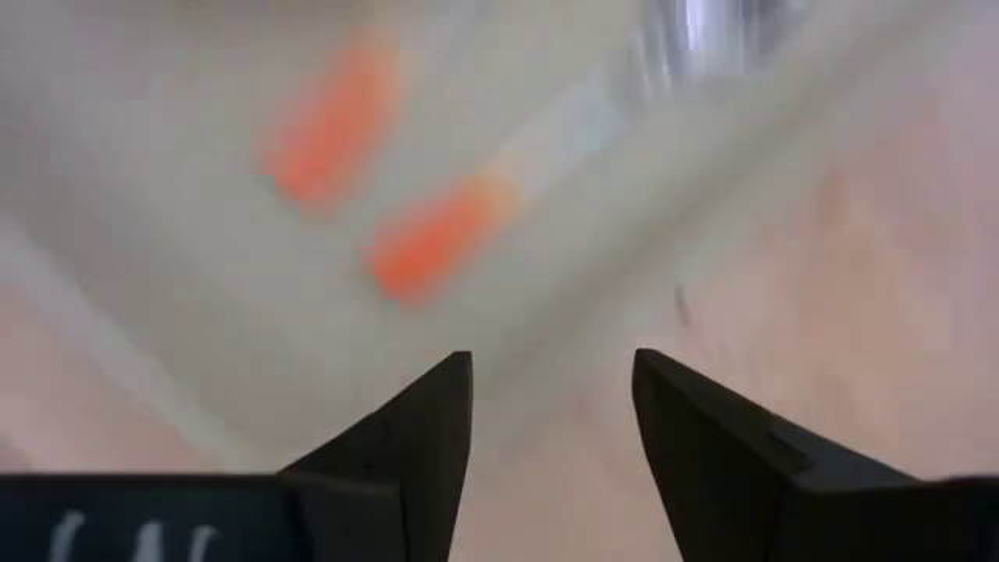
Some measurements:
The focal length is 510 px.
* **fingertips to the pale green-grey tray @ 172,267 along approach axis:** 4 cm
* **shift to point the gripper at the pale green-grey tray @ 172,267:** 11 cm left / 1 cm up
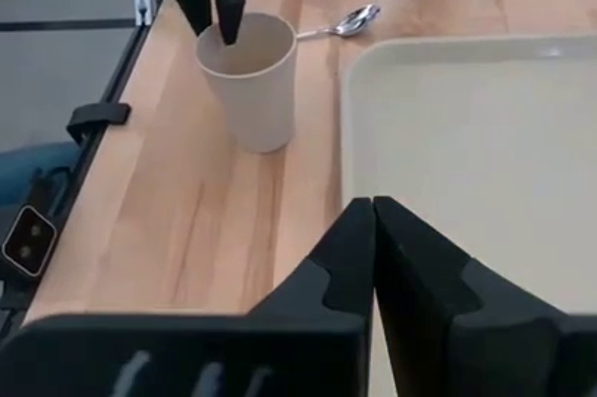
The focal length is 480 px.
* **fingertips to the cup @ 247,80 along approach axis:** 25 cm
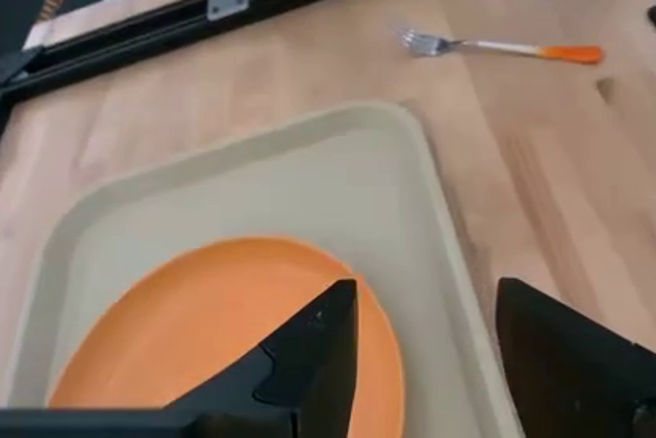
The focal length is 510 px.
* **fingertips to the fork @ 503,46 along approach axis:** 42 cm
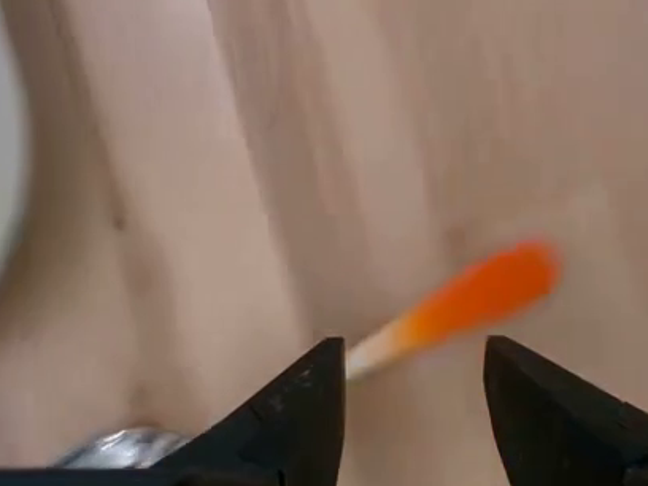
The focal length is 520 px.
* **fingertips to the spoon @ 442,315 along approach axis:** 5 cm
